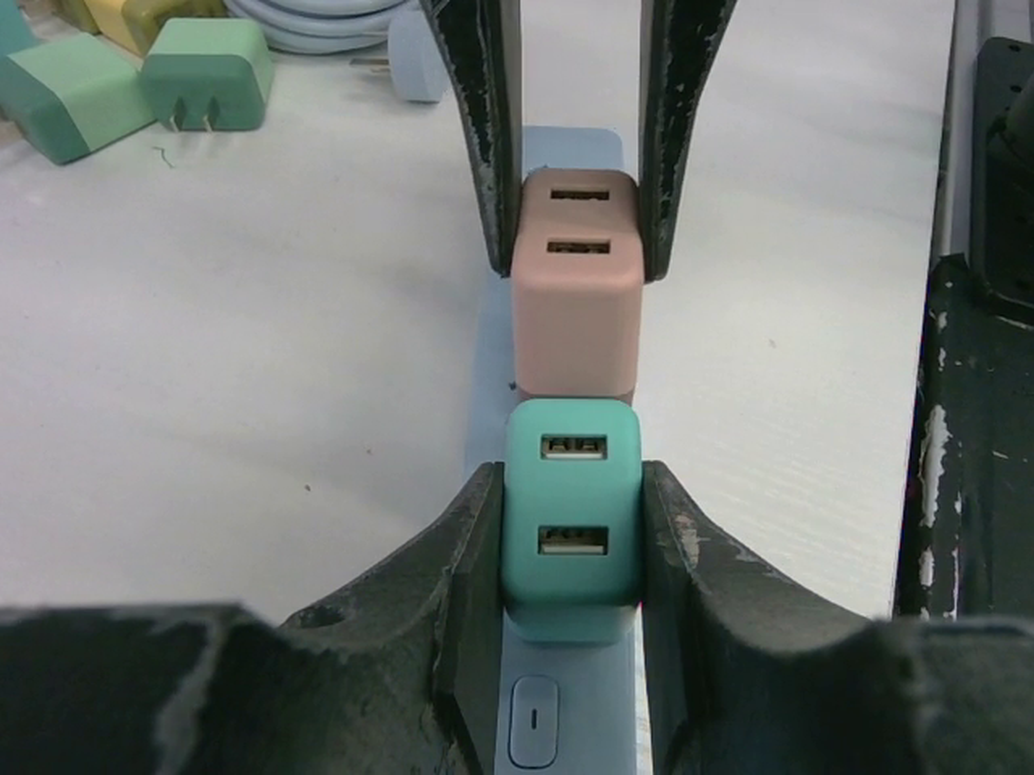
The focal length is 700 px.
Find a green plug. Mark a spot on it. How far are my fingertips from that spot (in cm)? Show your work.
Where the fingertips would meet: pixel (576, 477), depth ≈ 14.9 cm
Green plug: pixel (63, 89), depth ≈ 26.2 cm
Forward = object depth - fingertip depth = 26.2 - 14.9 = 11.3 cm
Right of the fingertips ≈ -19.6 cm
Down from the fingertips ≈ -13.2 cm
Distance = √(forward² + right² + down²) = √(11.3² + (-19.6)² + (-13.2)²) = 26.2 cm
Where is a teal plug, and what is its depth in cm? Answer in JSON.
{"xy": [572, 467], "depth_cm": 12.8}
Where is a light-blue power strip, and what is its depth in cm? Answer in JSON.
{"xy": [567, 727], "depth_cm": 14.0}
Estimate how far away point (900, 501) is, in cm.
21.9
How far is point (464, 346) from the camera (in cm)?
24.0
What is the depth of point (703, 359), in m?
0.245
